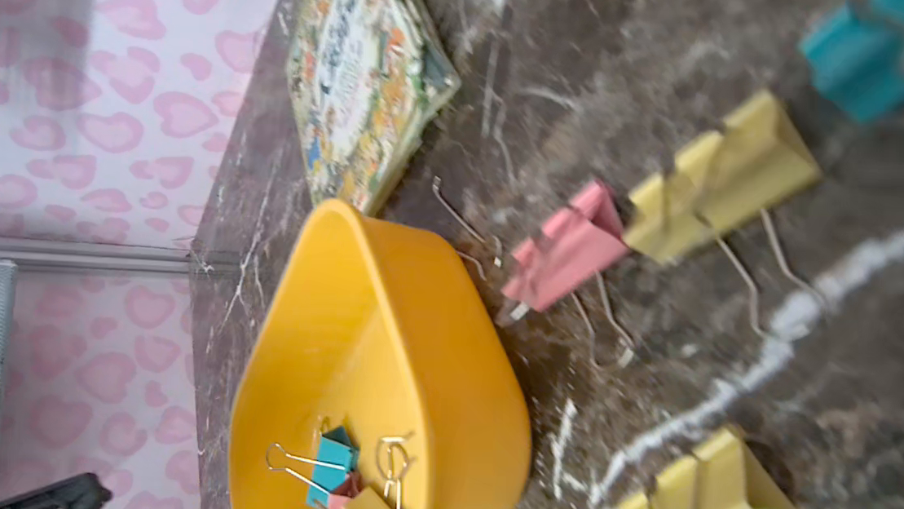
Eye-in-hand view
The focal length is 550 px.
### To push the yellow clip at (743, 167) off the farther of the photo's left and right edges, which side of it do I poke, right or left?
right

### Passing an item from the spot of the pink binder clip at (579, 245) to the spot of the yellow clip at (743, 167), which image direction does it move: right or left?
right

